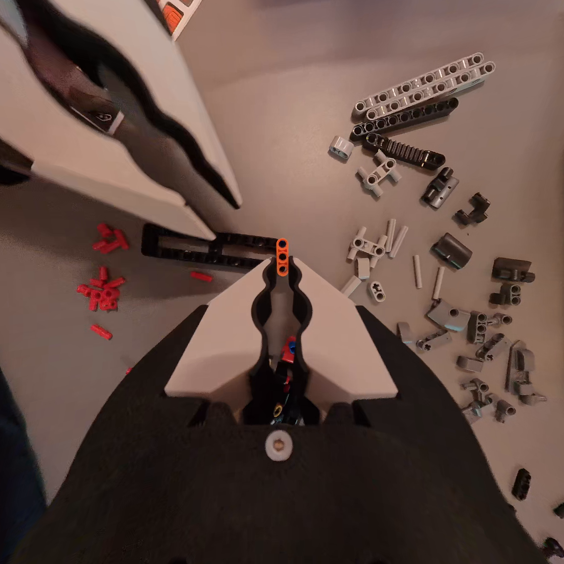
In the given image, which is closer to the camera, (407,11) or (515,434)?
(407,11)

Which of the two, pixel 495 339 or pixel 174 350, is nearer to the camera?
pixel 174 350

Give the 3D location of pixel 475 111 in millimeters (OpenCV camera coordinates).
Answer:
(135, -119, 165)

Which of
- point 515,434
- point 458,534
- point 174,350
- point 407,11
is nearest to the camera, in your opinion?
point 458,534

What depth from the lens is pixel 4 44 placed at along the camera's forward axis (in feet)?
0.214

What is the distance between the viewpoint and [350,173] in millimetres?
171

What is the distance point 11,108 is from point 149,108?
0.040 meters

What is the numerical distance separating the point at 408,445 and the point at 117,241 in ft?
0.666

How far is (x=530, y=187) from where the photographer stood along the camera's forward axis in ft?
0.552

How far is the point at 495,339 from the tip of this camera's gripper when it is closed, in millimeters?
167

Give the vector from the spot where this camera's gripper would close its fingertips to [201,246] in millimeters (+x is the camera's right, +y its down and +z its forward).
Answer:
(-60, -12, 24)

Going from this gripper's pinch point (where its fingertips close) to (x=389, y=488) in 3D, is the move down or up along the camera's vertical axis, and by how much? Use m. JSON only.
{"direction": "down", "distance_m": 0.053}

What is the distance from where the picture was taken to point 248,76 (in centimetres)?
16.7

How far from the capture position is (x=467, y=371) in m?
0.179

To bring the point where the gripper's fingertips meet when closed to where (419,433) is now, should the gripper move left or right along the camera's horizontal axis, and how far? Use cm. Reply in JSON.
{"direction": "right", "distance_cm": 3.2}

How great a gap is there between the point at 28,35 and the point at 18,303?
17.8cm

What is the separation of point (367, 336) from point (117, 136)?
0.214 meters

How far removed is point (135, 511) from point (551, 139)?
0.928ft

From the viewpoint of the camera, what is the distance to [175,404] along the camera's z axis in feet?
0.198

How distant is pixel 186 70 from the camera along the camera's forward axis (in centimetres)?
9.3

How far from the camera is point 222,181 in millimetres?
111

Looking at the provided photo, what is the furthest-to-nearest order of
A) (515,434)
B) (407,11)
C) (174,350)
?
1. (515,434)
2. (407,11)
3. (174,350)

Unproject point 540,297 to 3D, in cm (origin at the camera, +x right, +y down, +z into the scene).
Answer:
(19.0, 1.1, 17.4)

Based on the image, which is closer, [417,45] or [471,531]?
[471,531]

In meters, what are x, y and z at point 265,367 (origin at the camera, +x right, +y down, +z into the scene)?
(-0.005, 0.028, 0.076)

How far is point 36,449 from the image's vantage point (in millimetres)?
190

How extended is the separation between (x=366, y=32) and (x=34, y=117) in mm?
202
